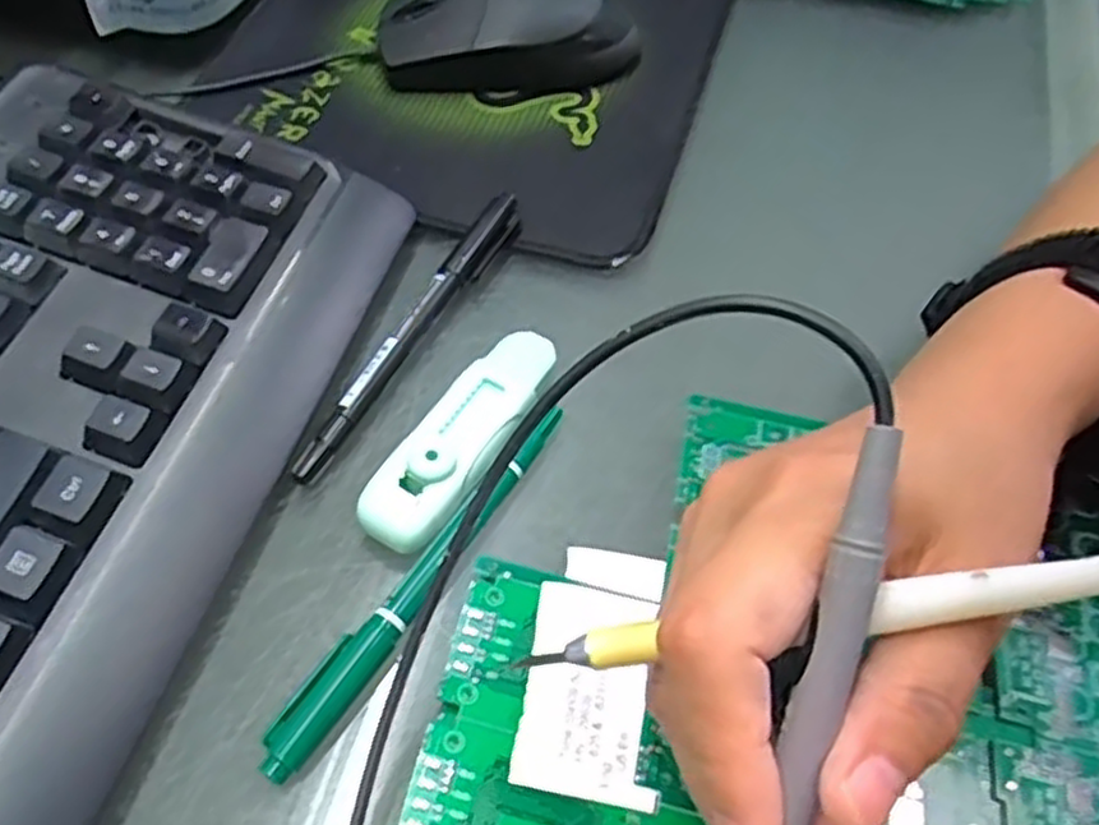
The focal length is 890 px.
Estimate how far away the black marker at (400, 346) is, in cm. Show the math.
Opposite edges: (517, 201), (293, 480)
Real size across the line of sight ≈ 12.5 cm
Size in pixels = √((517 − 293)² + (480 − 201)²) = 358 px
Depth = focal length × real size / size in pixels = 890 × 12.5 / 358 = 31.1 cm
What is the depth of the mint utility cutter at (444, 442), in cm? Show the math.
Opposite edges: (548, 339), (373, 540)
Real size across the line of sight ≈ 8.4 cm
Size in pixels = √((548 − 373)² + (540 − 339)²) = 267 px
Depth = focal length × real size / size in pixels = 890 × 8.4 / 267 = 28.0 cm
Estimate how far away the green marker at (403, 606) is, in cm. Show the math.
Opposite edges: (553, 409), (263, 775)
Real size across the line of sight ≈ 13.5 cm
Size in pixels = √((553 − 263)² + (775 − 409)²) = 467 px
Depth = focal length × real size / size in pixels = 890 × 13.5 / 467 = 25.7 cm
